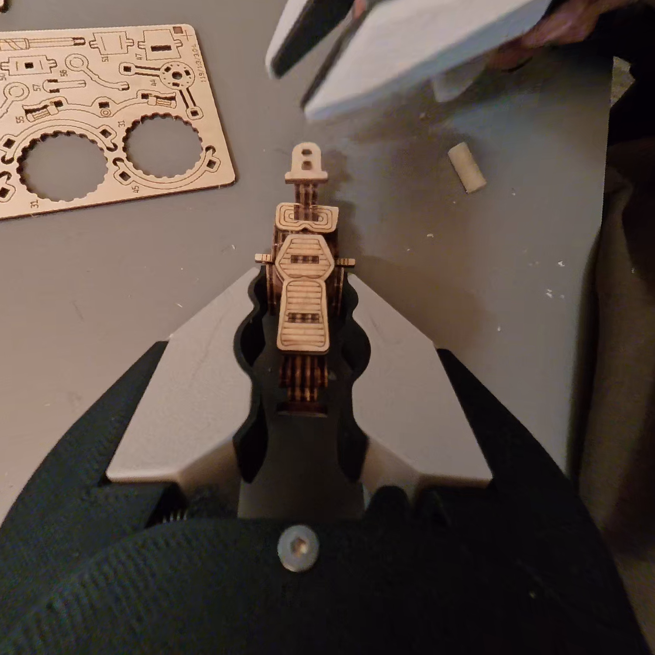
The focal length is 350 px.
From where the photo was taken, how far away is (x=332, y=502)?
0.143 meters

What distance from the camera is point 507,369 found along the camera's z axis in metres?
0.174

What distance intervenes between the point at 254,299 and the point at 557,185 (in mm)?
194

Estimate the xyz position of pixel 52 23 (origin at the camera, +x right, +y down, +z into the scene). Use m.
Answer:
(-0.129, -0.143, 0.149)

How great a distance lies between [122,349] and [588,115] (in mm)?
294

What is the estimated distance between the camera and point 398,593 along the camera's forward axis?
0.049 m

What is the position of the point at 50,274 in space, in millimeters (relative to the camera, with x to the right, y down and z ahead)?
(-110, -21, 131)

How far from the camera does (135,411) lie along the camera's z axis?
0.074 meters

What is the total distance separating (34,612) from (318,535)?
37 millimetres

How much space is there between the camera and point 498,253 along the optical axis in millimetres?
186

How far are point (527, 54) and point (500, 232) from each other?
9.5 cm

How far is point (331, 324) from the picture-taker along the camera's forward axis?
154mm

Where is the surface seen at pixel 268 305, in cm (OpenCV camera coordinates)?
(-2.2, -0.9, 12.9)

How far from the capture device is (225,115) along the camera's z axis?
0.162 m

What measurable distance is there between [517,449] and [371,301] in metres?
0.057

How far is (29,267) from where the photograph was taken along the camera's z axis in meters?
0.129

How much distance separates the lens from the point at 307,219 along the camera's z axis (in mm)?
131

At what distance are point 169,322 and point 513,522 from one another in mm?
127
